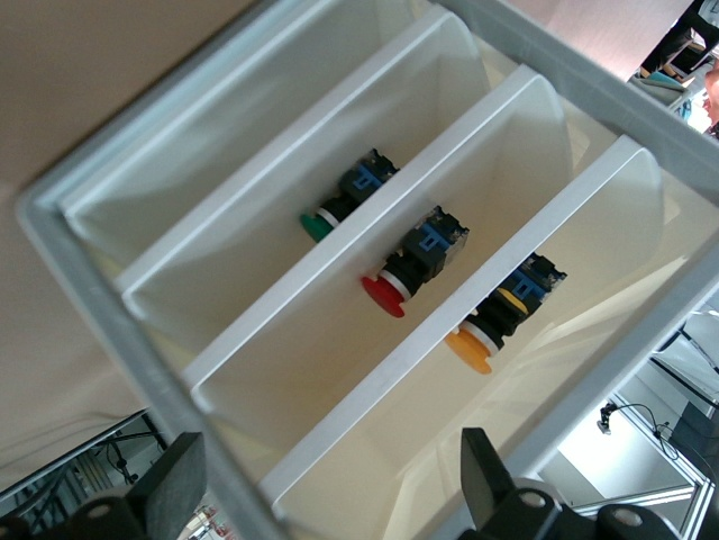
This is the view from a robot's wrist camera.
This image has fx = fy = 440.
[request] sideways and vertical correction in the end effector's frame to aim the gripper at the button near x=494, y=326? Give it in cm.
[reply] Right by 9.1 cm and up by 2.2 cm
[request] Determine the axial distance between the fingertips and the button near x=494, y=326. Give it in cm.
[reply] About 10.4 cm
